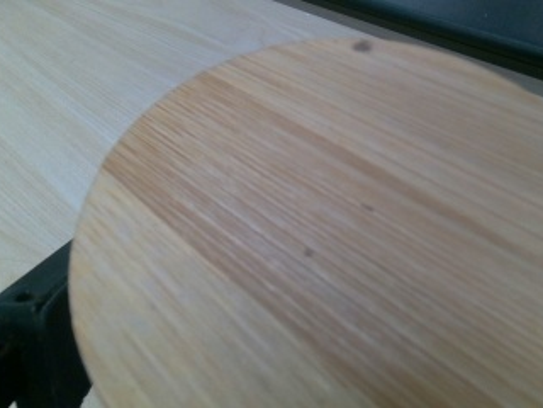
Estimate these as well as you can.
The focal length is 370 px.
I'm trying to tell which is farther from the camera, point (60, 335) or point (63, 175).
point (63, 175)

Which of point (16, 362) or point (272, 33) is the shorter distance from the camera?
point (16, 362)

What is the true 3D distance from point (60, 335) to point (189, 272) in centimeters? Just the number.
3.8

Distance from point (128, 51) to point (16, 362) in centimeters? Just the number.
20.6

